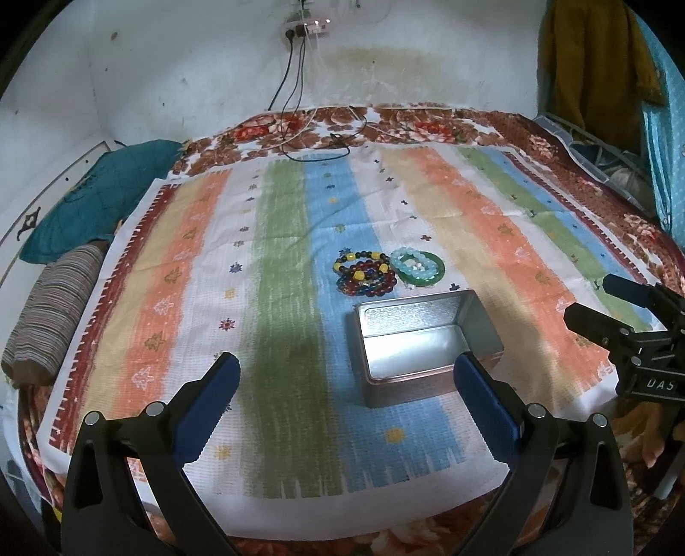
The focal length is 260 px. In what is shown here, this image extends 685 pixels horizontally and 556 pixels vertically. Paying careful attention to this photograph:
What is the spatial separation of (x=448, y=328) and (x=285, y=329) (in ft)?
0.680

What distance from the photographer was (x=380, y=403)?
247mm

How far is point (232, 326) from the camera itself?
1.083ft

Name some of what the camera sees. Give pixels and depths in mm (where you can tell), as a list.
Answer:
- striped cloth [179,300]: 363 mm
- floral bedspread [407,128]: 820 mm
- striped bolster [51,312]
- teal pillow [85,205]

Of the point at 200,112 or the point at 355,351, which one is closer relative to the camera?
the point at 355,351

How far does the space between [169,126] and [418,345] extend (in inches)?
47.48

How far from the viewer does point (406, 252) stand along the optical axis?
40.9 centimetres

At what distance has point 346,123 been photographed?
0.845 meters

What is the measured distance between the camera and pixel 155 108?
693mm

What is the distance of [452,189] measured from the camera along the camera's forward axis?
56.6 centimetres

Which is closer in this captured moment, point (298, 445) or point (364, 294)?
point (298, 445)

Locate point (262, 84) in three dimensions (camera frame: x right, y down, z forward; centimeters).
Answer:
(-32.5, -75.9, 76.2)

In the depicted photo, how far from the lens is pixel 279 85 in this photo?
78.2cm

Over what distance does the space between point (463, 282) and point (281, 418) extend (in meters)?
0.309

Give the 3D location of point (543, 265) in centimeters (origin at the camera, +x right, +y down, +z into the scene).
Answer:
(36.5, -3.1, 39.2)

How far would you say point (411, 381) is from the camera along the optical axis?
22.0cm

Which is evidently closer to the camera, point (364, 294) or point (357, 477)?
point (357, 477)

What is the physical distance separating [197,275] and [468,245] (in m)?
0.474
